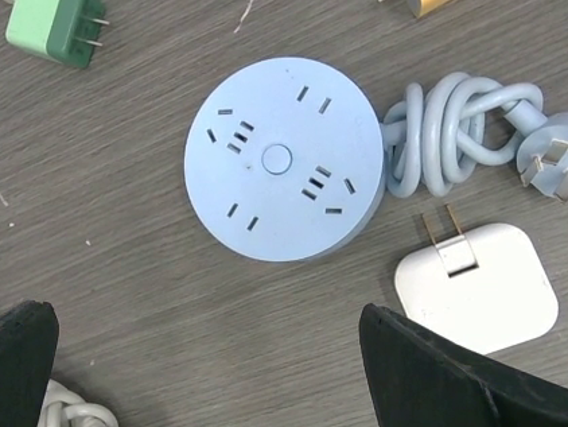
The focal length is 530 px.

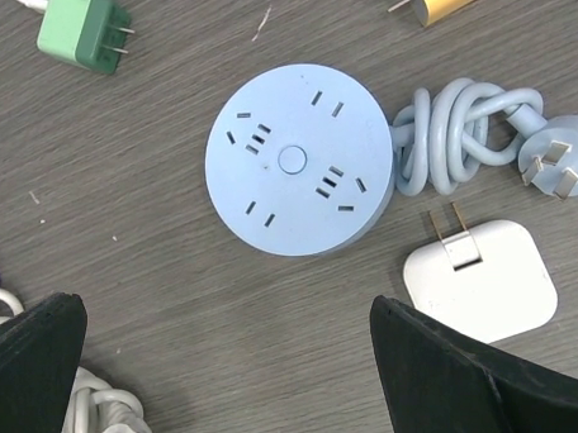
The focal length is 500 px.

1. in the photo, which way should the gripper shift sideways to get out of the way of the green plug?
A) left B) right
B
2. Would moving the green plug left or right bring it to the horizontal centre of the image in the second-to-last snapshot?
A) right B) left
A
